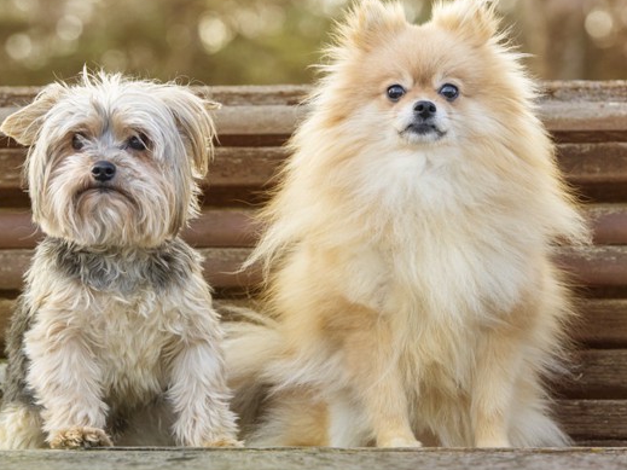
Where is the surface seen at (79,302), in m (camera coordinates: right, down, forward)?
(-0.58, 0.17, 2.65)

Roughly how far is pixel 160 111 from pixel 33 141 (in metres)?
0.36

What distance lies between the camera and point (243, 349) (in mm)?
3184

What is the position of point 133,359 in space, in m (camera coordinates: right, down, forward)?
(-0.46, 0.32, 2.72)

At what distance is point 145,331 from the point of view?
270 centimetres

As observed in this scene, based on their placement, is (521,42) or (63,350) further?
(521,42)

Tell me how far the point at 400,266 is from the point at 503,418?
0.48 metres

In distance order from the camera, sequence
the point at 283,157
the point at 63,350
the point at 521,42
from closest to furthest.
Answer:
1. the point at 63,350
2. the point at 283,157
3. the point at 521,42

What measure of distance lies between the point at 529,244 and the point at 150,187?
1.01 metres

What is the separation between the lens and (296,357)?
3.01 metres

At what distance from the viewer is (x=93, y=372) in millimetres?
2690

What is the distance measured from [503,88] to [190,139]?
877 millimetres

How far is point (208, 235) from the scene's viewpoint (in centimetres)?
346

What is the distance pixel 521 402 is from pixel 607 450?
847 millimetres

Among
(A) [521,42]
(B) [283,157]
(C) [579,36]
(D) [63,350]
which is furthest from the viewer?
(A) [521,42]

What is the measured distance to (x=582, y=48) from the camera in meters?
7.84

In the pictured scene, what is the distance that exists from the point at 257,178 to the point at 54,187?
38.0 inches

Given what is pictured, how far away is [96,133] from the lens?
2716 mm

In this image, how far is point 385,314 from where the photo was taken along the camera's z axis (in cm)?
278

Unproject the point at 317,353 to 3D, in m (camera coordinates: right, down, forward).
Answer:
(0.01, 0.32, 2.95)

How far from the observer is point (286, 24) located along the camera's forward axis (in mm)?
10128

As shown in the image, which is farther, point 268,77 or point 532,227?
point 268,77

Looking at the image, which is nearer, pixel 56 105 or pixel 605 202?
pixel 56 105
